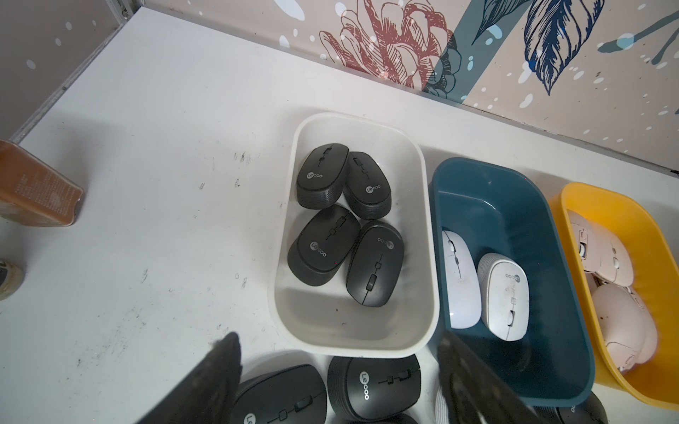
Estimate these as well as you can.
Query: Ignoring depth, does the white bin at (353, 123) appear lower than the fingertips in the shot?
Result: no
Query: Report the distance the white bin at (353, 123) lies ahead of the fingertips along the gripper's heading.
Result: 0.258 metres
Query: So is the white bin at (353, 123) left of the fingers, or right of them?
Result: right
